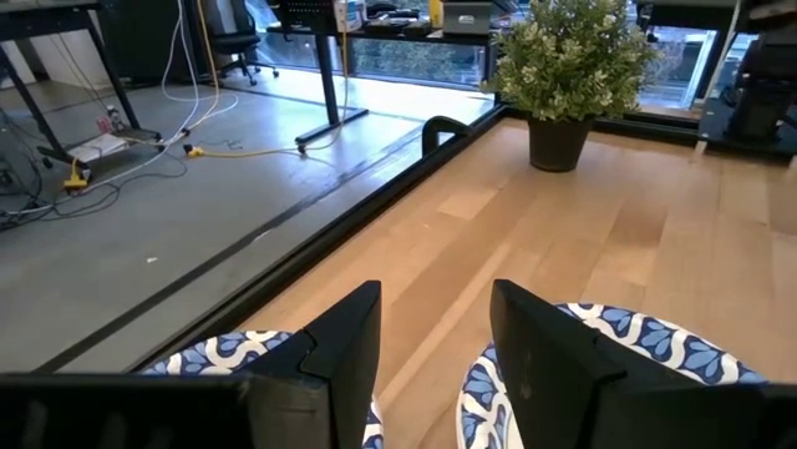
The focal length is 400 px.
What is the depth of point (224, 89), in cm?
414.5
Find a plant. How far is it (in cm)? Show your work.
Pixel: (577, 56)
Opposite edges: (498, 60), (653, 60)
Apparent size = 653 - 498 = 155 px
Real size ≈ 17.4 cm
Distance = focal length × real size / apparent size = 400 × 17.4 / 155 = 44.9 cm
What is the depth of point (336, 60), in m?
3.72
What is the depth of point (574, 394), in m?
0.06
